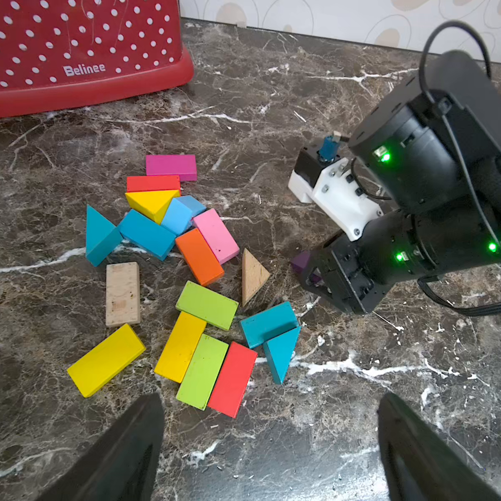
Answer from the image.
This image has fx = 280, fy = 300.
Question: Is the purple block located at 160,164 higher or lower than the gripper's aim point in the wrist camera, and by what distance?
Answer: up: 0.020m

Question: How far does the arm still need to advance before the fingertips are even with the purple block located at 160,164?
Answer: 0.295m

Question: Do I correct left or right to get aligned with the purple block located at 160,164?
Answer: left

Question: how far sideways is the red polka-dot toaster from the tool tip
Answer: left: 0.253m

